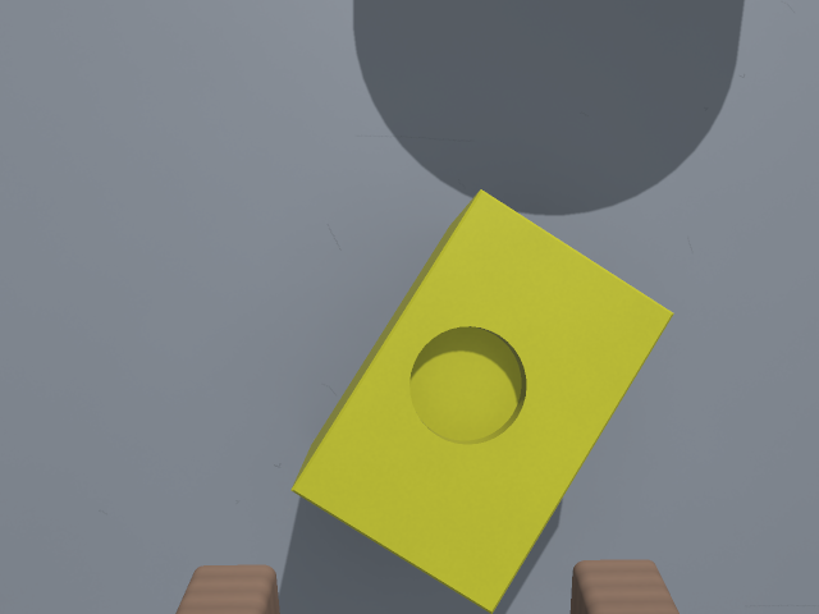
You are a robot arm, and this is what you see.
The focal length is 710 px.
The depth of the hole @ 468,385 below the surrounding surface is 0.4 cm.
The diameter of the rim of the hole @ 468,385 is 2.2 cm.
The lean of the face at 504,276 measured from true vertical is 90°.
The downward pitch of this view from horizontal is 86°.
